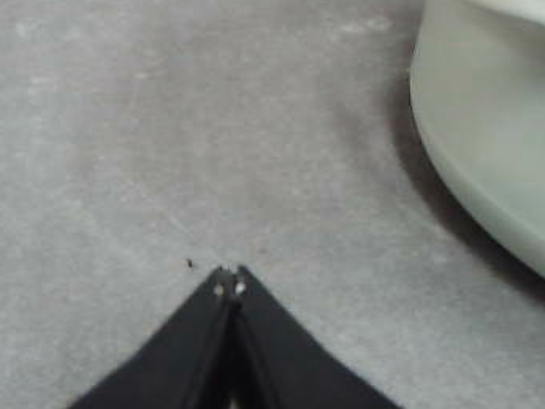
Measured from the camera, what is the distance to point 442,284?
0.881 ft

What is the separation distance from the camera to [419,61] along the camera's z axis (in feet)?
0.957

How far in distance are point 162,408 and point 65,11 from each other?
37.7 cm

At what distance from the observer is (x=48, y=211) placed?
0.285 metres

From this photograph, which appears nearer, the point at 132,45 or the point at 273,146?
the point at 273,146

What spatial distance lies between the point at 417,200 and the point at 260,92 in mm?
102

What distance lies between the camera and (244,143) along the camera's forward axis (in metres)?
0.326

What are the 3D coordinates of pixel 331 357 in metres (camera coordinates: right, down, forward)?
(0.008, 0.020, 0.096)

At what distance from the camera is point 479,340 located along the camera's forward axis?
25.1cm

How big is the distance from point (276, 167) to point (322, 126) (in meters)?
0.040

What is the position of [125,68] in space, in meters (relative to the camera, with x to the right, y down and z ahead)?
(-0.077, -0.071, 0.371)

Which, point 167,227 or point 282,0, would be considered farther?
point 282,0

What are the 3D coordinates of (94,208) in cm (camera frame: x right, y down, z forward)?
(-7.2, 0.2, 28.9)

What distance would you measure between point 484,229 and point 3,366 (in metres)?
0.170

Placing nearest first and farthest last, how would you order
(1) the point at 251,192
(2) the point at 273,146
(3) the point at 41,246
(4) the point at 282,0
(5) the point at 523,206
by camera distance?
1. (5) the point at 523,206
2. (3) the point at 41,246
3. (1) the point at 251,192
4. (2) the point at 273,146
5. (4) the point at 282,0

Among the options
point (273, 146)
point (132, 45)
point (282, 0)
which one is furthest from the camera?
point (282, 0)

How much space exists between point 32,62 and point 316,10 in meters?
0.171

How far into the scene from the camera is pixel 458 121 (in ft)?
0.839

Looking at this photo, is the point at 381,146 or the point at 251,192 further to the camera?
the point at 381,146

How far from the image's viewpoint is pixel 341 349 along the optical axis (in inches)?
9.63

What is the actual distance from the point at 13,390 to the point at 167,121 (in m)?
0.151

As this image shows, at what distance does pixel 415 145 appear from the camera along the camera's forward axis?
13.07 inches

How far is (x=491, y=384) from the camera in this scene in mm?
238
